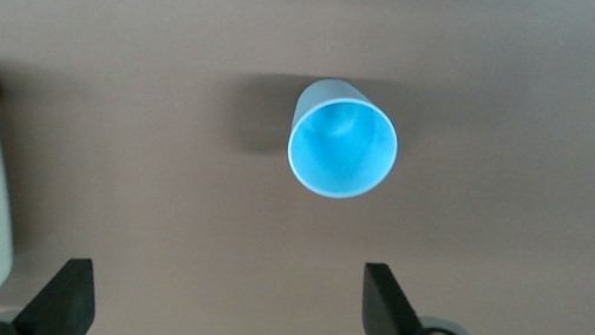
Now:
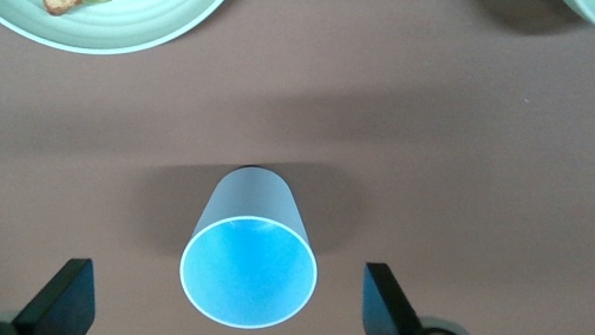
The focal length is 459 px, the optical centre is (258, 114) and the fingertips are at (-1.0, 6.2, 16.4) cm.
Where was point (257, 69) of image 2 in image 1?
out of view
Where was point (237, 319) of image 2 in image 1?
[323, 187]
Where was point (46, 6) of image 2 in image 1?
out of view
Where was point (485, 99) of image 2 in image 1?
[529, 39]
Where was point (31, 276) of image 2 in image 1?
[128, 165]
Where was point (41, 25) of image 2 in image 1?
out of view
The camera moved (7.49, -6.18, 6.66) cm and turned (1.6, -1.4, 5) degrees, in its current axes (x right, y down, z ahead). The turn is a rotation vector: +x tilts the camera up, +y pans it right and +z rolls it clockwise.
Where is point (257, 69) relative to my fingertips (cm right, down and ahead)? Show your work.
Same point in image 1: out of view, so can't triangulate
Depth by eye ≈ 30.1 cm
Right of the camera = (x - centre x) · depth / focal length = (257 - 258) · 30.1 / 459 = -0.1 cm
Down from the camera = (y - centre y) · depth / focal length = (69 - 114) · 30.1 / 459 = -3.0 cm
From the fingertips = (right, down, depth) - fingertips = (-0.1, -3.0, 30.1) - (-1.0, 6.2, 16.4) = (0.9, -9.2, 13.7) cm
If I closed now, would that point be between the fingertips? no
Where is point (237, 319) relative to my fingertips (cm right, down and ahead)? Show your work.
Same point in image 1: (323, 187)
Lens distortion: small
Corrected for the turn = (323, 187) rotated by (-1.6, 1.4, -5) degrees = (342, 194)
Disparity in y = 194 - 319 = -125 px
Pixels from centre = 194 - 114 = 80 px
Depth = (focal length · move down - pixels from centre · move ahead) / disparity = (459 · (-6.18) - 80 · 6.66) / (-125) = (-2836.62 - 532.8) / (-125) = -3369.42 / (-125) = 27.0 cm
Right of the camera = (x - centre x) · depth / focal length = (237 - 258) · 27.0 / 459 = -1.2 cm
Down from the camera = (y - centre y) · depth / focal length = (319 - 114) · 27.0 / 459 = 12.1 cm
From the fingertips = (right, down, depth) - fingertips = (-1.2, 12.1, 27.0) - (-1.0, 6.2, 16.4) = (-0.2, 5.9, 10.6) cm
If I closed now, would that point be between the fingertips? no
